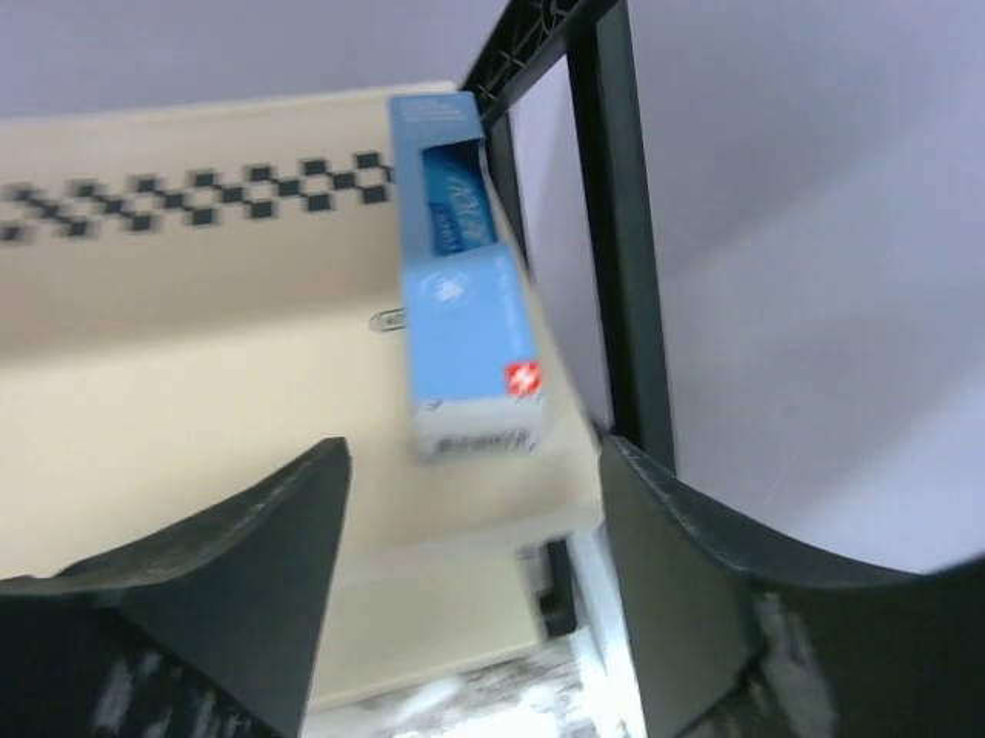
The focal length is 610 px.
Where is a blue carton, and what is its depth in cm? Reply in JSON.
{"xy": [477, 383], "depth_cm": 16.6}
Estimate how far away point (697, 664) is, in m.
0.076
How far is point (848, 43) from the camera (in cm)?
18.2
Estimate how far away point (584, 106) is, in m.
0.184
